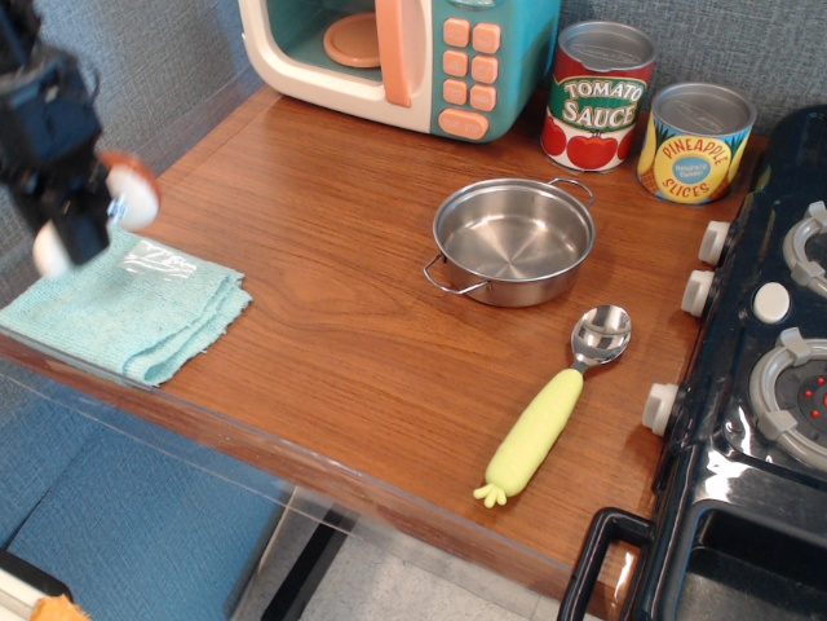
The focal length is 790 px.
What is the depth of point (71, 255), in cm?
43.9
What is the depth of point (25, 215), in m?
0.434
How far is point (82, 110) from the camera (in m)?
0.415
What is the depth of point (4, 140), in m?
0.400
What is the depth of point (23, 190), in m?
0.424
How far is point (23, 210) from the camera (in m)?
0.431
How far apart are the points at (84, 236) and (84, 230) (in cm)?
0.3
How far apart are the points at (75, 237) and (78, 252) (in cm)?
1.2
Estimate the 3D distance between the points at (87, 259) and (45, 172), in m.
0.058
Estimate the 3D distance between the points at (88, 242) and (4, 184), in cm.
5.2
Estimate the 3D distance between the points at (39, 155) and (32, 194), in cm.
3.6
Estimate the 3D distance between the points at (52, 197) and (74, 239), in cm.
2.8
